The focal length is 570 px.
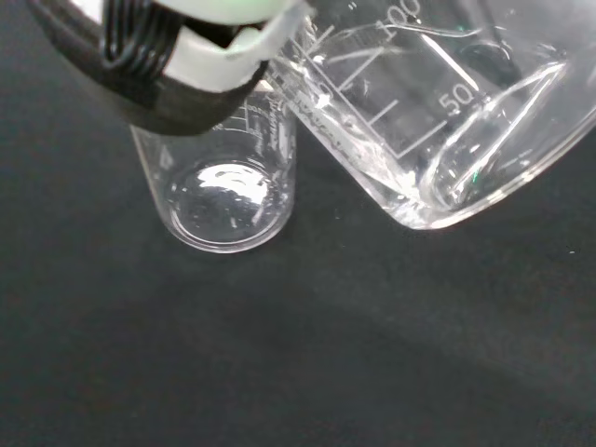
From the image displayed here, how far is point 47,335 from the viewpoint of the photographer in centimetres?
23.2

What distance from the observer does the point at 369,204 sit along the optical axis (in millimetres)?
275

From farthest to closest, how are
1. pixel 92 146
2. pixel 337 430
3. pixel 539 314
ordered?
pixel 92 146 → pixel 539 314 → pixel 337 430

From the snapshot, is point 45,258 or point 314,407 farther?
point 45,258

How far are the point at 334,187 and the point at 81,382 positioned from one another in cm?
14.2

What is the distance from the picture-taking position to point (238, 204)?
9.32 inches

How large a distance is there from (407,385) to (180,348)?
0.091 m

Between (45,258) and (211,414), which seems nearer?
(211,414)

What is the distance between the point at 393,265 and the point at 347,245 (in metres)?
0.023

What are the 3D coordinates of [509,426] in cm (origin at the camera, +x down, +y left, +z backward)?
(7.6, -7.9, -21.6)

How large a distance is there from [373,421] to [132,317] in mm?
106

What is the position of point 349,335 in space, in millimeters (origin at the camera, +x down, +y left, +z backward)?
(46, -20, -235)

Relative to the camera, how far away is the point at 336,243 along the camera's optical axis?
0.858 ft

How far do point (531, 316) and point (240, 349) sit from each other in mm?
123

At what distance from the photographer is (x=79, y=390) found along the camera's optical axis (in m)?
0.219

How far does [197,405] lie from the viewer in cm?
21.7

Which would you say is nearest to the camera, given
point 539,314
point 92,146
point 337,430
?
point 337,430

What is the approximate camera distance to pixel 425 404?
0.719 feet

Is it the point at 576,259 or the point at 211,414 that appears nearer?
the point at 211,414

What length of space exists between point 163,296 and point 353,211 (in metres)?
0.096

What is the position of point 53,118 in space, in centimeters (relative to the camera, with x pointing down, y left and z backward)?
(-5.6, 13.1, -30.4)

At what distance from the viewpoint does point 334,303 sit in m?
0.244

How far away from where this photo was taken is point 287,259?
256mm
